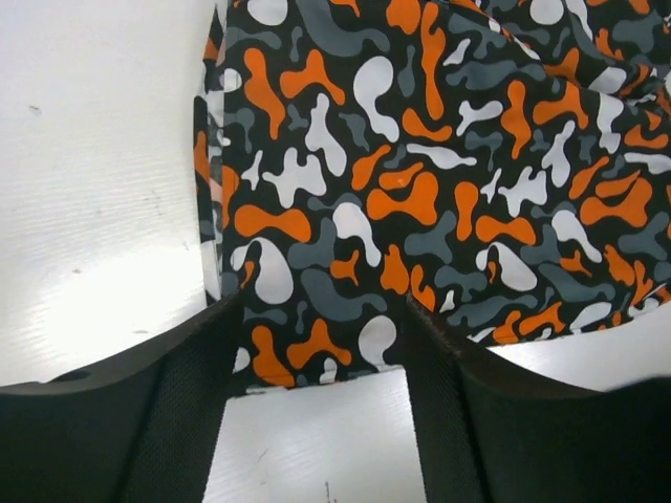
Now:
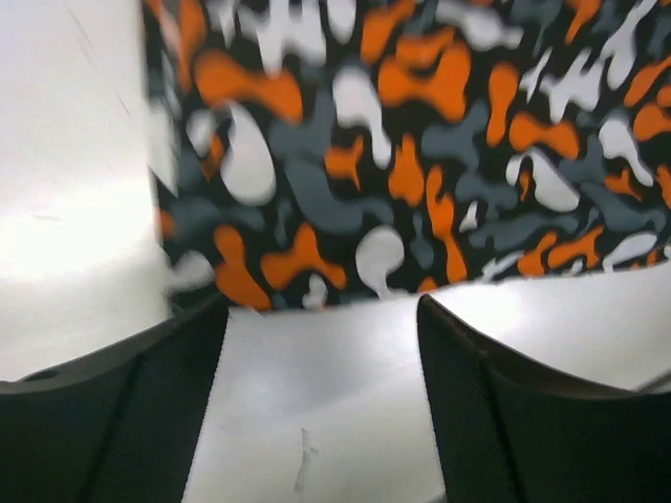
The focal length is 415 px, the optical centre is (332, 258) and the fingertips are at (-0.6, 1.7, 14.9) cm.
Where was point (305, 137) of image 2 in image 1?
[314, 253]
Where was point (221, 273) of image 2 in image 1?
[256, 360]
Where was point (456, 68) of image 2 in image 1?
[427, 188]
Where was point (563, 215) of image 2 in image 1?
[524, 294]
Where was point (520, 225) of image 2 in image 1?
[489, 305]
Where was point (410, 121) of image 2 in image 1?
[394, 231]
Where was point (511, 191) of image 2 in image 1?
[481, 275]
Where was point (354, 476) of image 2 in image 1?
out of view
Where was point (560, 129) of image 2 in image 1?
[518, 221]
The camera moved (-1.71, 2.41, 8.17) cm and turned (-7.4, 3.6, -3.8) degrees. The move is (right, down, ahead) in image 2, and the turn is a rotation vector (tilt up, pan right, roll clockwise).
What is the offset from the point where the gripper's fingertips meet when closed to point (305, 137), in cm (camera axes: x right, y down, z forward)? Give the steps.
Match in image 1: (314, 253)
Lens distortion: small
Corrected for the turn = (314, 253) rotated by (7.4, -3.6, 3.8) degrees = (290, 197)
Parallax in y = 197 - 137 = 60 px
Pixels from centre = 197 - 258 = -61 px
Depth = (focal length * move down - pixels from centre * move ahead) / parallax = (415 * 2.41 - (-61) * 8.17) / 60 = (1000.15 - (-498.37)) / 60 = 1498.52 / 60 = 25.0 cm
Right of the camera = (x - centre x) * depth / focal length = (305 - 332) * 25.0 / 415 = -1.6 cm
Down from the camera = (y - centre y) * depth / focal length = (137 - 258) * 25.0 / 415 = -7.3 cm
Offset = (right, down, depth) - fingertips = (-1.6, -7.3, 25.0) - (-0.6, 1.7, 14.9) = (-1.0, -9.0, 10.1) cm
Between the fingers? no
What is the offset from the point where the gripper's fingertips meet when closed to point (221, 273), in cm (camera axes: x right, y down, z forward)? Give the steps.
Match in image 1: (256, 360)
Lens distortion: small
Corrected for the turn = (256, 360) rotated by (7.4, -3.6, 3.8) degrees = (226, 300)
Parallax in y = 300 - 273 = 27 px
Pixels from centre = 300 - 258 = 42 px
Depth = (focal length * move down - pixels from centre * move ahead) / parallax = (415 * 2.41 - 42 * 8.17) / 27 = (1000.15 - 343.14) / 27 = 657.01 / 27 = 24.3 cm
Right of the camera = (x - centre x) * depth / focal length = (221 - 332) * 24.3 / 415 = -6.5 cm
Down from the camera = (y - centre y) * depth / focal length = (273 - 258) * 24.3 / 415 = 0.9 cm
Offset = (right, down, depth) - fingertips = (-6.5, 0.9, 24.3) - (-0.6, 1.7, 14.9) = (-5.9, -0.8, 9.4) cm
Between the fingers? no
